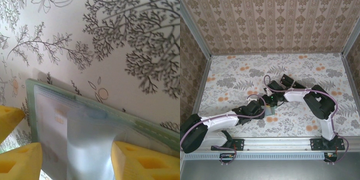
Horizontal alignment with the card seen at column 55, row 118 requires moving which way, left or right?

Left

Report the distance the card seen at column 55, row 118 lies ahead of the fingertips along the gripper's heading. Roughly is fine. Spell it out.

Three centimetres

